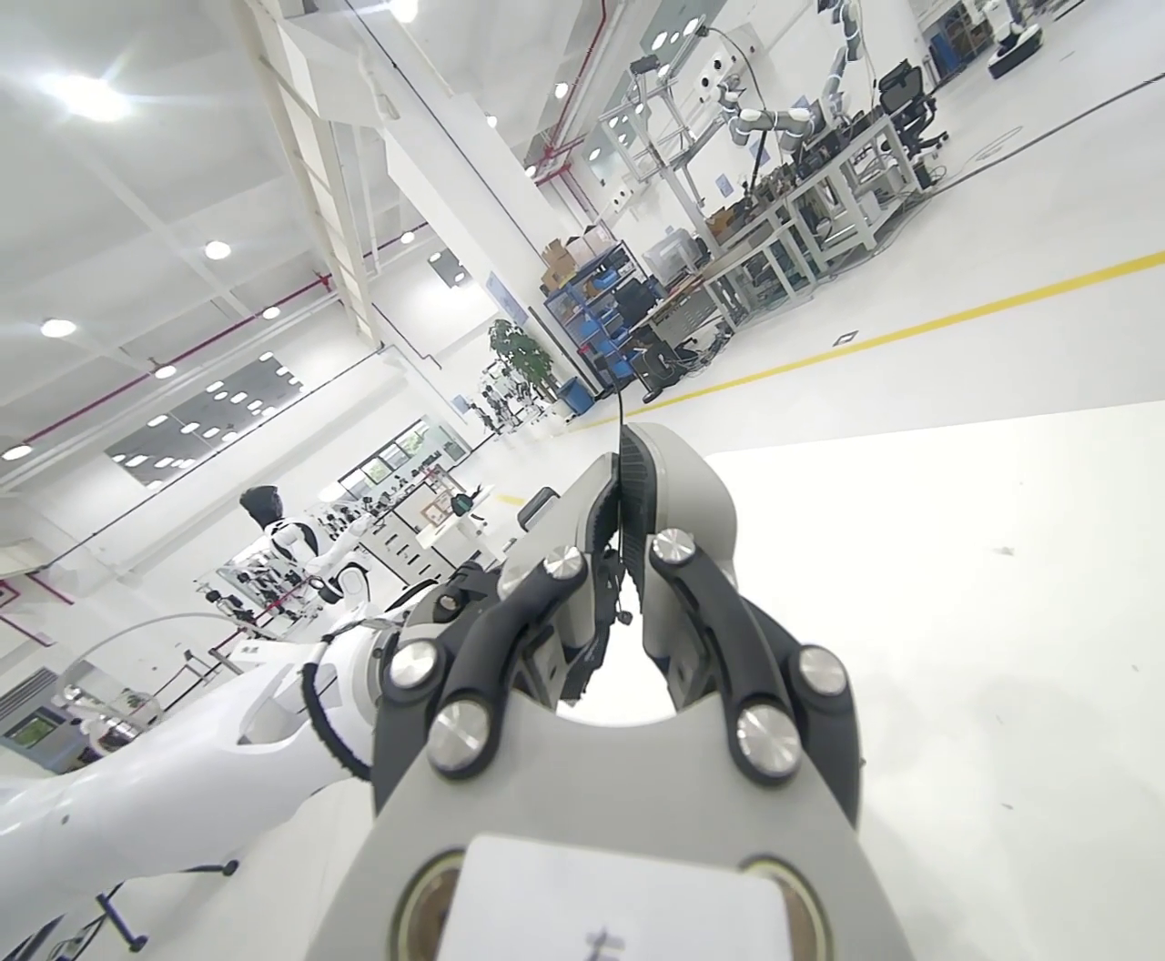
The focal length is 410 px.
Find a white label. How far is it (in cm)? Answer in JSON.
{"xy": [528, 899], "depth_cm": 4.9}
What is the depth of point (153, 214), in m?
3.966
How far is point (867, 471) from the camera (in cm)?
47.3
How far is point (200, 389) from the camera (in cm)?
556.7
